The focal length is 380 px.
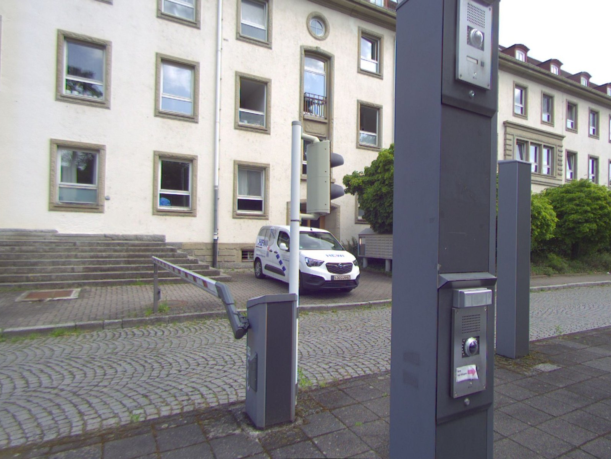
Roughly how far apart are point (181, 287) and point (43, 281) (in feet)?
10.6

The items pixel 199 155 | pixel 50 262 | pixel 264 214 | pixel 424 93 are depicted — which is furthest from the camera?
pixel 264 214

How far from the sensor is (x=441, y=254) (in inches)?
671

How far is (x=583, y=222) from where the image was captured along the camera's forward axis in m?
17.0

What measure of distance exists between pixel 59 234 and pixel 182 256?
4.15 meters

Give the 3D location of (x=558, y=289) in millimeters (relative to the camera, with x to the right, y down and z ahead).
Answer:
(8290, 1896, 11852)

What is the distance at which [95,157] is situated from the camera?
13462mm

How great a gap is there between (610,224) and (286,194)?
21.2 m

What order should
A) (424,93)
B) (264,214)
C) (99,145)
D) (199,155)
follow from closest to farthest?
(424,93) < (99,145) < (199,155) < (264,214)

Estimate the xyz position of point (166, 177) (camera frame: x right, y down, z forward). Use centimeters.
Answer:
(-745, -268, 2069)

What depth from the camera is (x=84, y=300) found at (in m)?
8.47

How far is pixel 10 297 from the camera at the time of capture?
8562 mm

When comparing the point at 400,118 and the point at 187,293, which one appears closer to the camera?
the point at 400,118

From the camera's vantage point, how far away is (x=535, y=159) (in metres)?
24.5

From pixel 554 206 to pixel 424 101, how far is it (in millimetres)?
20730

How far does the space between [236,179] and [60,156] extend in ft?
19.8

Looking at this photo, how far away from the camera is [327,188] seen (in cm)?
308

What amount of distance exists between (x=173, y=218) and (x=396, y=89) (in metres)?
14.2

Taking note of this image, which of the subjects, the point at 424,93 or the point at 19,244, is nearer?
the point at 424,93

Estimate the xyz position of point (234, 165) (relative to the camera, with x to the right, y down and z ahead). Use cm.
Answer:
(-286, -247, 1543)

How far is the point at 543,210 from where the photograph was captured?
1502 centimetres

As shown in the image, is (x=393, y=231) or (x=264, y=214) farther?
(x=264, y=214)

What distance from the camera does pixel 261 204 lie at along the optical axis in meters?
16.1
